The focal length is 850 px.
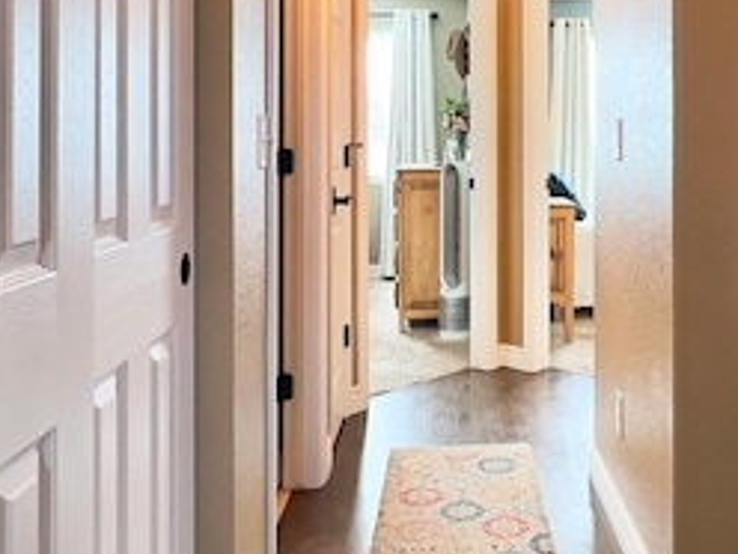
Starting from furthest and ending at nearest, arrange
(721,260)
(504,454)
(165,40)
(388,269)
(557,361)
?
(388,269)
(557,361)
(504,454)
(721,260)
(165,40)

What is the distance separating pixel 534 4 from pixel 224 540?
2.91 metres

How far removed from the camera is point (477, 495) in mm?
2885

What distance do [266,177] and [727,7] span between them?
1.13 m

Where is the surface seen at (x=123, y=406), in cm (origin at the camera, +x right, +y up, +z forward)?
(-36, -19, 148)

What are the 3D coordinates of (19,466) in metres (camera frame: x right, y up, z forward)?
(-0.36, -0.19, 1.05)

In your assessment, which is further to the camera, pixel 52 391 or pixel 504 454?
pixel 504 454

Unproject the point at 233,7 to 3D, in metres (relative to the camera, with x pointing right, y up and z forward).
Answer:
(-0.26, 0.53, 1.67)

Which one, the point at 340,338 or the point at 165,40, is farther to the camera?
the point at 340,338

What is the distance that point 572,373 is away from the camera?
4202 mm

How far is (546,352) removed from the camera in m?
4.28

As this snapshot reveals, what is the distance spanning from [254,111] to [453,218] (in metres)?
3.39

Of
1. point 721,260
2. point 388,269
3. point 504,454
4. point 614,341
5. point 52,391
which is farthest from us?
point 388,269

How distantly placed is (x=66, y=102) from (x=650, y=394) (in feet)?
5.21

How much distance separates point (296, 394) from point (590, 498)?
1.03 metres

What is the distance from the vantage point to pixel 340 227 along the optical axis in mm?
3364

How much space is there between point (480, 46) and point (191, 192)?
2625 millimetres

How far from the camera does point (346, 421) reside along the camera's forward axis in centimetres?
371

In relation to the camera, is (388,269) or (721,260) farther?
(388,269)

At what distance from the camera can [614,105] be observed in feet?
7.86

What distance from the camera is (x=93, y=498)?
4.38ft

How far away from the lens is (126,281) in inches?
56.5

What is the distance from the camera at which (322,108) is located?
9.81ft
